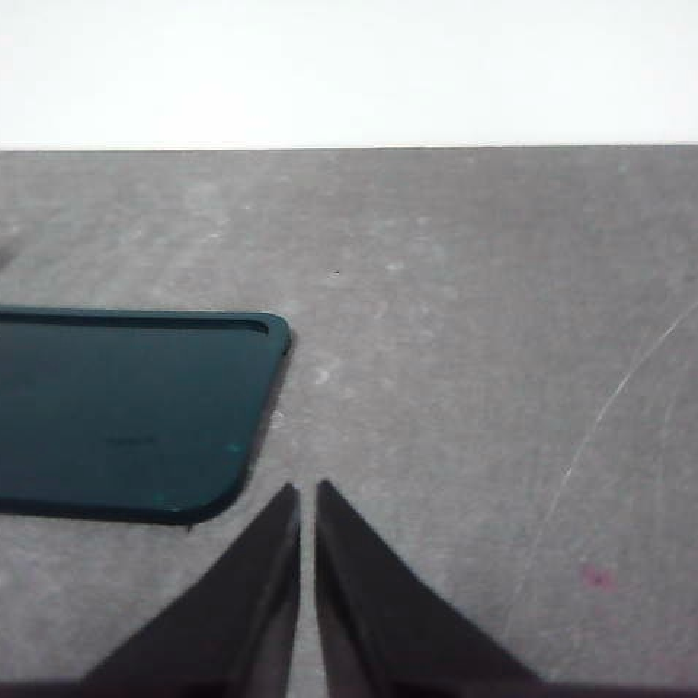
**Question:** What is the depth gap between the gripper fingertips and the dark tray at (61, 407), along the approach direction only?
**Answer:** 20.5 centimeters

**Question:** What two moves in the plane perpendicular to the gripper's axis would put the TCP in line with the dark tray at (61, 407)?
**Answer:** Left 12.7 centimeters / down 8.2 centimeters

